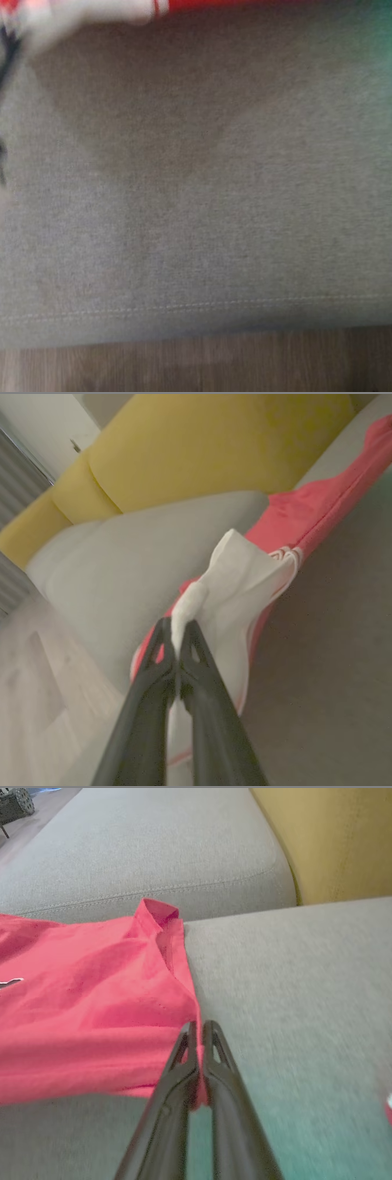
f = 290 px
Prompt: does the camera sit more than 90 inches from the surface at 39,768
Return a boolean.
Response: false

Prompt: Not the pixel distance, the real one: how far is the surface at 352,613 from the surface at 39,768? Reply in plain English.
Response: Somewhere around 45.6 inches.

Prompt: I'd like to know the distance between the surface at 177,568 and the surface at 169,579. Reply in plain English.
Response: Somewhere around 1.2 inches.

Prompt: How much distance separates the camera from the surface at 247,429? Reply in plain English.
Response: That's 25.5 inches.

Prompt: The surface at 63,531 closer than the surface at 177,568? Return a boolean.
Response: false

